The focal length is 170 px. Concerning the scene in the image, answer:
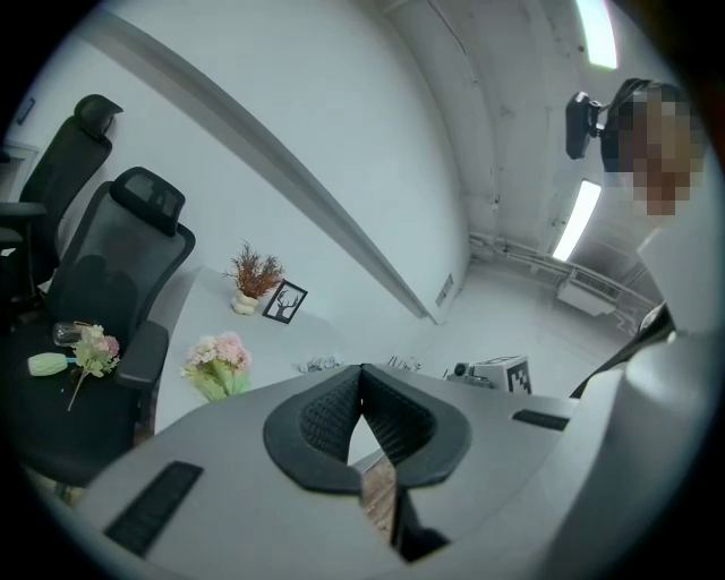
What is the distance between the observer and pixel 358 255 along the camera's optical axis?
1389 millimetres

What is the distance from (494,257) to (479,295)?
77.0 centimetres

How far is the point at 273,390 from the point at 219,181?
1021mm

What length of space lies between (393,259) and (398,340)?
1473 millimetres

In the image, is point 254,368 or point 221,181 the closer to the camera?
point 254,368

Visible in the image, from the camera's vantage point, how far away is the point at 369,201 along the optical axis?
1089 millimetres

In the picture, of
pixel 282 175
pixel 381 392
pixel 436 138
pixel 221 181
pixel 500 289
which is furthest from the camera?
pixel 500 289

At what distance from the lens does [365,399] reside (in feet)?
0.318

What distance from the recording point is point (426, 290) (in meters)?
2.128

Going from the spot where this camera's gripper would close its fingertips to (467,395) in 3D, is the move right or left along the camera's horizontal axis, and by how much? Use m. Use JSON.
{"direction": "right", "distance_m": 0.041}

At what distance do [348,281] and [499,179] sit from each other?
2191 mm

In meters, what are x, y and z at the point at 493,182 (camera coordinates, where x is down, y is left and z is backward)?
(-1.151, -1.493, -1.445)

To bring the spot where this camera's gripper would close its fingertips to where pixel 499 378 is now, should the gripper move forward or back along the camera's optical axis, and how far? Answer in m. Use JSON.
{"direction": "forward", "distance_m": 0.033}

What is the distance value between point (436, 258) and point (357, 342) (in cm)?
140.6

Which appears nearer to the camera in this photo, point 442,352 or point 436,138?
point 436,138

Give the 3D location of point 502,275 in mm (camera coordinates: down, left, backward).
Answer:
(-193, -2753, -2731)

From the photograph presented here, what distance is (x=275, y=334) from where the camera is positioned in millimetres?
651

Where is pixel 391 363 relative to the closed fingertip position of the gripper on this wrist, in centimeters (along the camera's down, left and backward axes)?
(118.7, -50.2, -246.6)

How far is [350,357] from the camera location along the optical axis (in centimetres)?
94.4

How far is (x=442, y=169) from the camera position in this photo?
59.04 inches

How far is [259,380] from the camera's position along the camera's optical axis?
0.371m

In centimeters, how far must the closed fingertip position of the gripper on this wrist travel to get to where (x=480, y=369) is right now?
16.7

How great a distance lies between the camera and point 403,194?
49.98 inches

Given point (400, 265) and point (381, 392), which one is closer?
point (381, 392)

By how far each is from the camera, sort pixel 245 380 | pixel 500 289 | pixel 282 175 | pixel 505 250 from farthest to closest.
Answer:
pixel 500 289 > pixel 505 250 > pixel 282 175 > pixel 245 380

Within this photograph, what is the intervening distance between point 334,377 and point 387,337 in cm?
225.4

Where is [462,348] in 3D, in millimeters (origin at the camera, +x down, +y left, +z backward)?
(1105, -1819, -2648)
